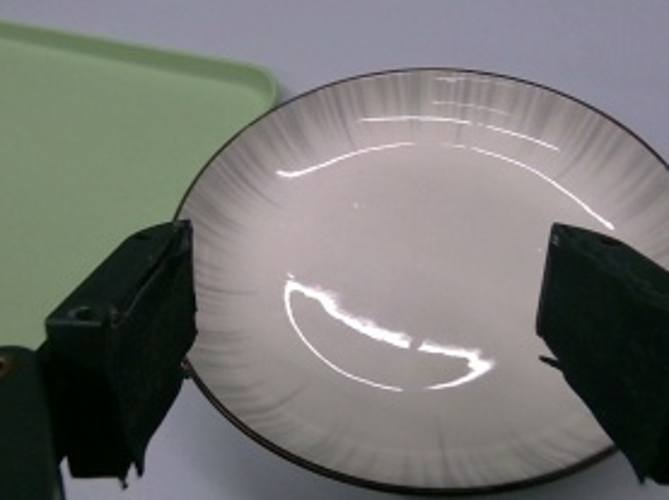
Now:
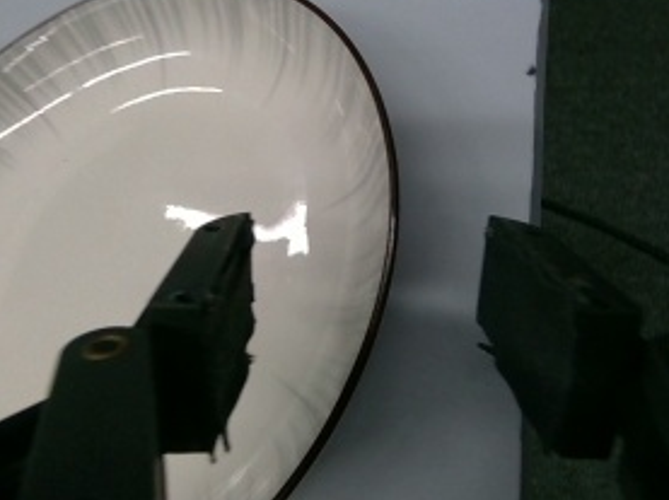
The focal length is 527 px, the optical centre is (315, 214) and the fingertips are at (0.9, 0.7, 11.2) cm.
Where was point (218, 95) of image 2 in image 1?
[504, 163]
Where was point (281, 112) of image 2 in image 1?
[570, 188]
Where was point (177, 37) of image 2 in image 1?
[481, 113]
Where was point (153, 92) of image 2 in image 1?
[443, 143]
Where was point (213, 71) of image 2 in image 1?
[504, 146]
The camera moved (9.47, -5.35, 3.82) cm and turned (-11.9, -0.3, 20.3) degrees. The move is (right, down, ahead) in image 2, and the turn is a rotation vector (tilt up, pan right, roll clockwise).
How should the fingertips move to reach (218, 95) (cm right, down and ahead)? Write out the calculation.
Same point in image 1: (504, 163)
Lens distortion: small
With the camera's turn undone = (504, 163) rotated by (11.9, 0.3, -20.3) degrees = (467, -18)
Parallax in x = 467 - 218 = 249 px
Pixels from centre = 467 - 315 = 152 px
Depth = (focal length * move right - pixels from centre * move ahead) / parallax = (527 * 9.47 - 152 * 3.82) / 249 = (4990.69 - 580.64) / 249 = 4410.05 / 249 = 17.7 cm
Right of the camera = (x - centre x) * depth / focal length = (218 - 315) * 17.7 / 527 = -3.3 cm
Down from the camera = (y - centre y) * depth / focal length = (95 - 214) * 17.7 / 527 = -4.0 cm
From the fingertips = (right, down, depth) - fingertips = (-3.3, -4.0, 17.7) - (0.9, 0.7, 11.2) = (-4.2, -4.7, 6.5) cm
Between the fingers? no
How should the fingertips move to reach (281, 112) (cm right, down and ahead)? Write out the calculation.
Same point in image 1: (570, 188)
Lens distortion: small
With the camera's turn undone = (570, 188) rotated by (11.9, 0.3, -20.3) degrees = (540, -16)
Parallax in x = 540 - 281 = 259 px
Pixels from centre = 540 - 315 = 225 px
Depth = (focal length * move right - pixels from centre * move ahead) / parallax = (527 * 9.47 - 225 * 3.82) / 259 = (4990.69 - 859.5) / 259 = 4131.19 / 259 = 16.0 cm
Right of the camera = (x - centre x) * depth / focal length = (281 - 315) * 16.0 / 527 = -1.0 cm
Down from the camera = (y - centre y) * depth / focal length = (112 - 214) * 16.0 / 527 = -3.1 cm
From the fingertips = (right, down, depth) - fingertips = (-1.0, -3.1, 16.0) - (0.9, 0.7, 11.2) = (-1.9, -3.8, 4.8) cm
Between the fingers? no
